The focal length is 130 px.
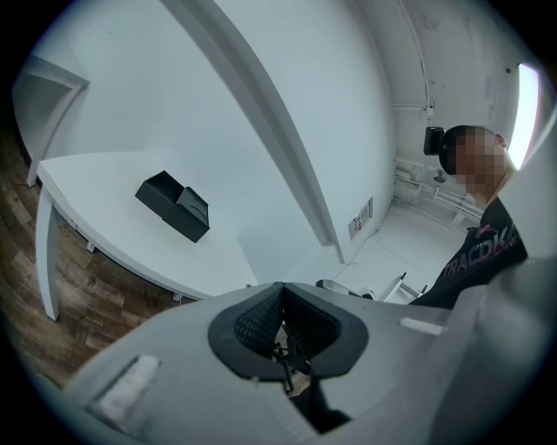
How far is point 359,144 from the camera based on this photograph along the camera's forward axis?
95.4cm

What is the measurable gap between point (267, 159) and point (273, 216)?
0.422 metres

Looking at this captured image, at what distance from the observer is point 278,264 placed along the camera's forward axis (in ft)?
4.208

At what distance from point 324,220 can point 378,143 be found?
1.056 meters

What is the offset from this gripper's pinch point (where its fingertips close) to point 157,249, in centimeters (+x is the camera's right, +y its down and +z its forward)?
(-29.6, 1.4, 13.3)

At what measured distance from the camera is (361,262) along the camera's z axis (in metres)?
1.759

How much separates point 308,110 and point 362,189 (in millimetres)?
986

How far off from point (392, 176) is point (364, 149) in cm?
116.9

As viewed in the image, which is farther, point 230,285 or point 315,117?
point 315,117

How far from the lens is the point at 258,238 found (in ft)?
3.341

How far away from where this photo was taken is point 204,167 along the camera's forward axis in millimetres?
625

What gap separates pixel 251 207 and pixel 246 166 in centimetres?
27.1

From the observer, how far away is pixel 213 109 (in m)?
0.513

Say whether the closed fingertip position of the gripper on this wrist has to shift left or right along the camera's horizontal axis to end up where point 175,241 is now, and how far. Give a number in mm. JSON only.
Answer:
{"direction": "left", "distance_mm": 312}

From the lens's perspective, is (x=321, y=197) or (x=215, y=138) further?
(x=321, y=197)

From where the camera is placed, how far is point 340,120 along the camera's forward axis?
29.95 inches

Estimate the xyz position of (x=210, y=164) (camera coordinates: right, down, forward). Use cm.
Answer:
(-37.8, -30.7, 63.6)

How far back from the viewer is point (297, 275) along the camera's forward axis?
60.59 inches

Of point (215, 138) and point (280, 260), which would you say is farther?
point (280, 260)

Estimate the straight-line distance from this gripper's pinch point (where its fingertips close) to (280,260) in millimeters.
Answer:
1207

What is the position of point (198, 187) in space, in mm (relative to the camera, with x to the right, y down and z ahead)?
(-449, -187, 653)

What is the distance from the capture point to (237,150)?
0.677 metres

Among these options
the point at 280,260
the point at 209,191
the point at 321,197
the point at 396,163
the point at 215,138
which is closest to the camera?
the point at 215,138

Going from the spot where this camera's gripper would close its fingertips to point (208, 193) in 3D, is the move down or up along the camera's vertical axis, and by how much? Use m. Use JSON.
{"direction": "up", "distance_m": 0.212}

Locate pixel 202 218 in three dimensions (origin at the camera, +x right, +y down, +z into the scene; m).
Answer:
(-0.277, -0.008, 0.432)

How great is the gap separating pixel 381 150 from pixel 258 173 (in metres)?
1.469

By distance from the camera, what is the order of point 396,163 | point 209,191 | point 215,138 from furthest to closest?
point 396,163
point 209,191
point 215,138
